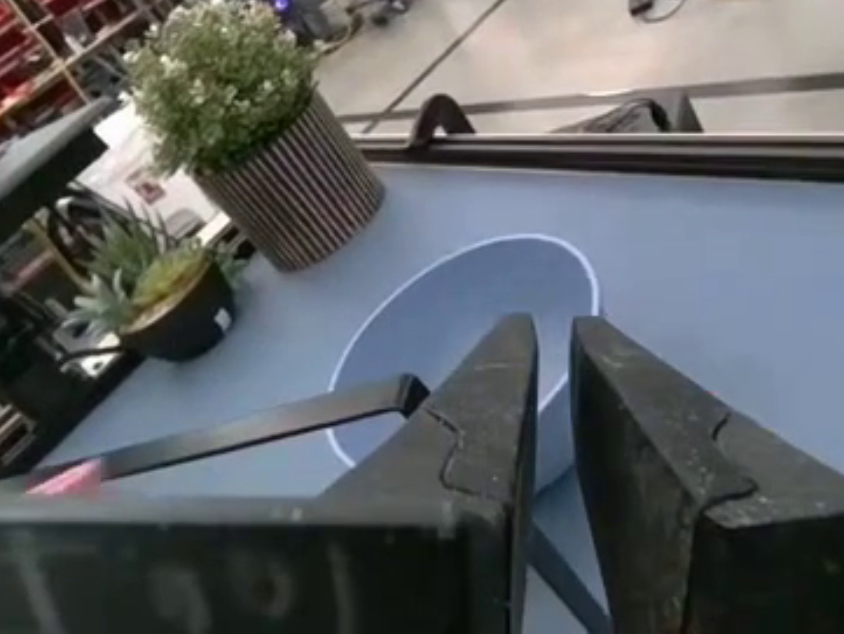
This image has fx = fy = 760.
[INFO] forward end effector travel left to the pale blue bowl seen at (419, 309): 23 centimetres
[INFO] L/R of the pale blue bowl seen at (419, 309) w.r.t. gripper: left
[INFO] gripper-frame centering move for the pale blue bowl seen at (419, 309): left 4 centimetres, then down 11 centimetres
